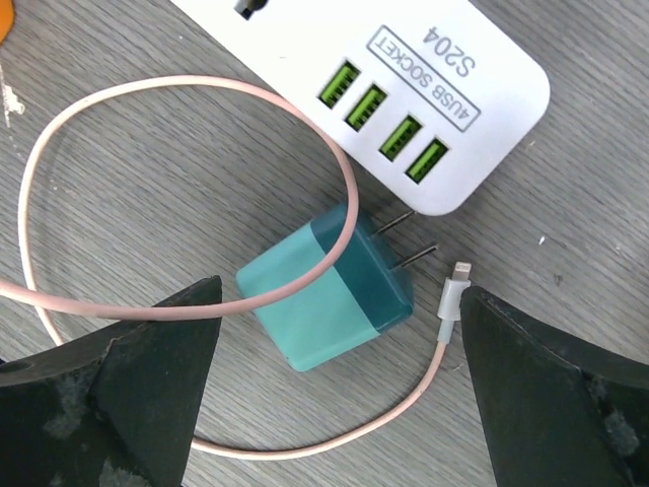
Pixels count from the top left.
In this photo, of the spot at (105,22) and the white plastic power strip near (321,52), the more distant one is the spot at (105,22).
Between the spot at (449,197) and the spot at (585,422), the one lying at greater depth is the spot at (449,197).
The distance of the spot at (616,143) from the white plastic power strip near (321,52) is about 9.8 cm.
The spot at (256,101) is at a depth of 15.2 cm.
